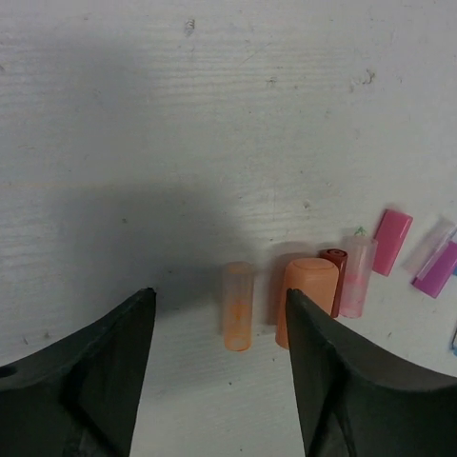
Question: Report the depth value at the thick orange cap at <313, 276>. Give it in cm. A rough figure will do. Answer in JSON.
Answer: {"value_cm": 15}

Question: From the camera, how far is the pale orange cap at <237, 307>, in cm? A rough figure will do. Answer in JSON.
Answer: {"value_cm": 16}

Question: Give an estimate of the overall length of the pale orange cap at <237, 307>. Give it in cm. A rough figure will do. Answer in JSON.
Answer: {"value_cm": 4}

